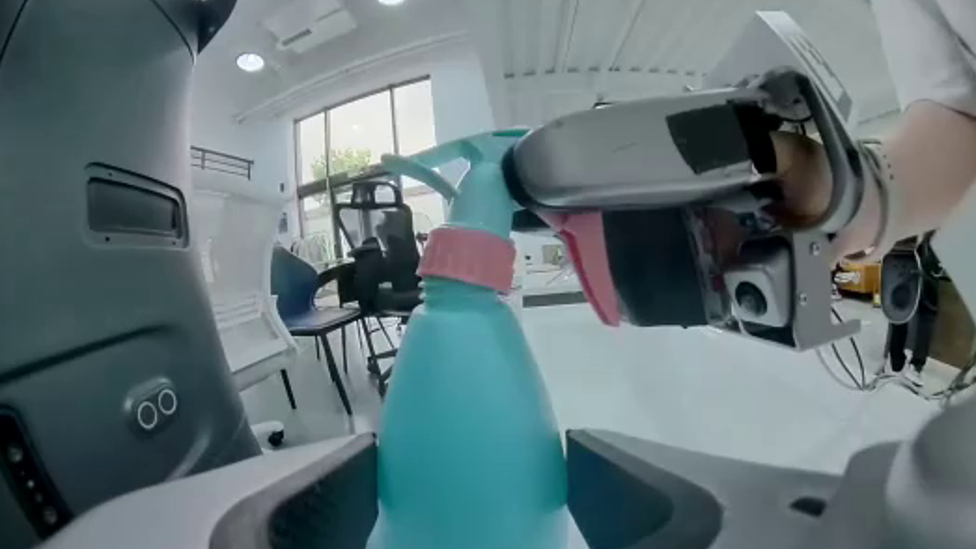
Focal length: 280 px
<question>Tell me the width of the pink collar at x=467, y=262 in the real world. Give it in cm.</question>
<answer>Approximately 1.8 cm.</answer>
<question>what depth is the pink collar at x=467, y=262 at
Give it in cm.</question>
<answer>9.4 cm.</answer>
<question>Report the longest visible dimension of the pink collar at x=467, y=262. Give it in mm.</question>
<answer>around 32 mm</answer>
